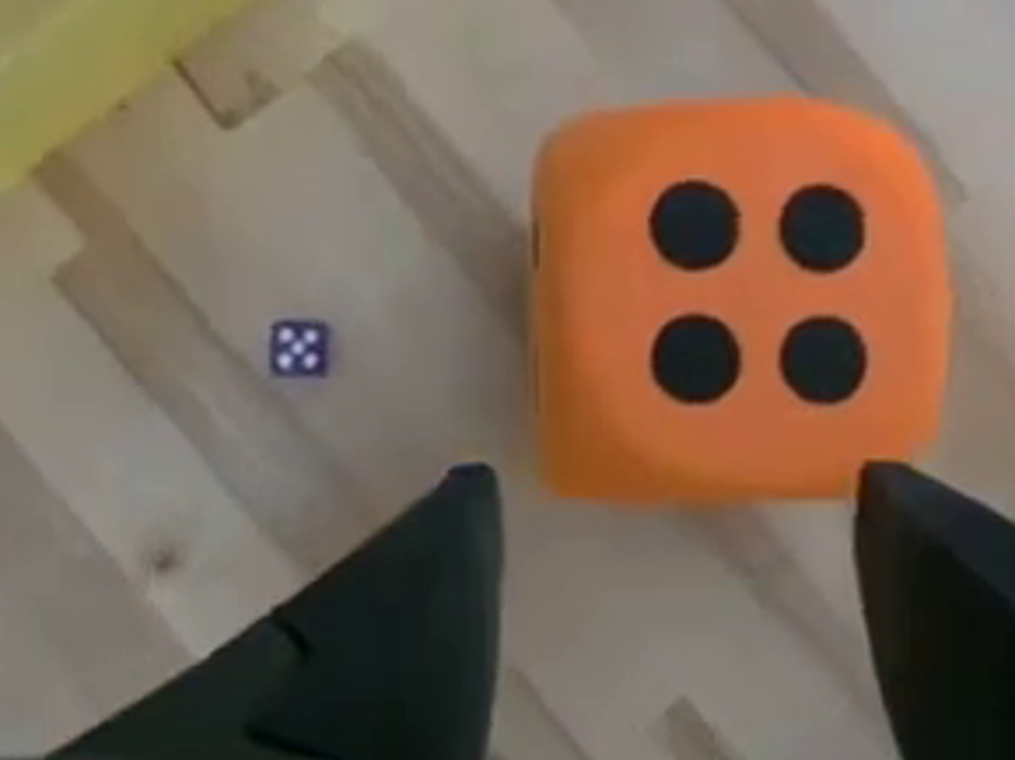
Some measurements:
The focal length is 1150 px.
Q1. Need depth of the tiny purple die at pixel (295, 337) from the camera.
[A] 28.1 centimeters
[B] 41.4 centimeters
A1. A

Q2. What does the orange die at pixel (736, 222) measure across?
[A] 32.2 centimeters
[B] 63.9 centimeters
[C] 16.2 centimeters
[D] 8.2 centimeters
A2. D

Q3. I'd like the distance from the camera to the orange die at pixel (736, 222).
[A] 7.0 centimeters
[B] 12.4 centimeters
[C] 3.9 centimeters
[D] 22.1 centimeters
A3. D

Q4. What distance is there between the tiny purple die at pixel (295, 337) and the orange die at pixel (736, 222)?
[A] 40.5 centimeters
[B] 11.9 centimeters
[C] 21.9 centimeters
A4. B

